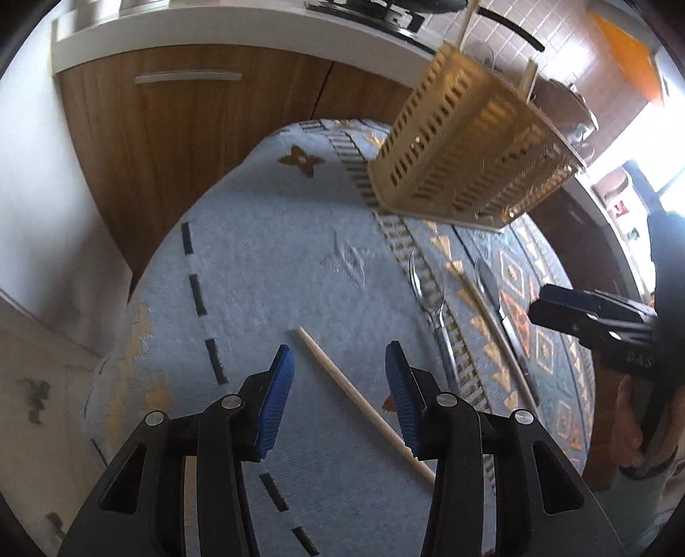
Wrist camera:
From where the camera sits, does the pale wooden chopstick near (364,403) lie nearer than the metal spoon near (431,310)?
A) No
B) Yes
B
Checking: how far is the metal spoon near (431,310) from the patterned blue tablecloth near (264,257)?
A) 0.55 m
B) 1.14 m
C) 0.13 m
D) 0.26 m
C
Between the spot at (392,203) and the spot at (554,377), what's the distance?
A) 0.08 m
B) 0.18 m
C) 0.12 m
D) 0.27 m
D
